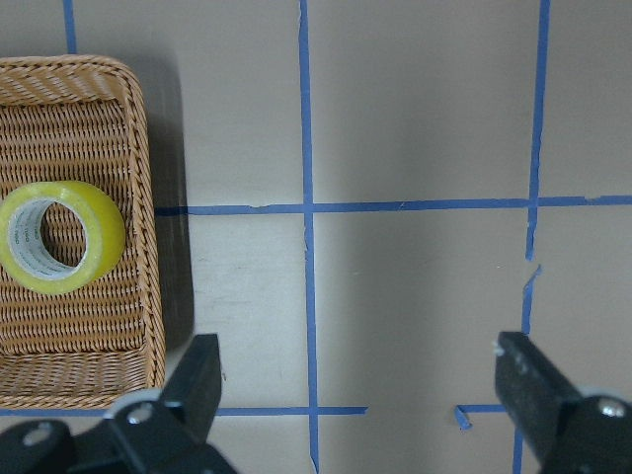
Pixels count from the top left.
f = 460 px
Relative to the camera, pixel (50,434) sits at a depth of 9.5 cm.
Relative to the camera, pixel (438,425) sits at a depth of 53.8 cm.
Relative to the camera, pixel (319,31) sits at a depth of 46.5 cm.
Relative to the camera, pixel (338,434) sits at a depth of 54.3 cm.
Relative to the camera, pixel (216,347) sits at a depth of 14.0 cm.
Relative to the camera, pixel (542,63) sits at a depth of 46.5 cm.
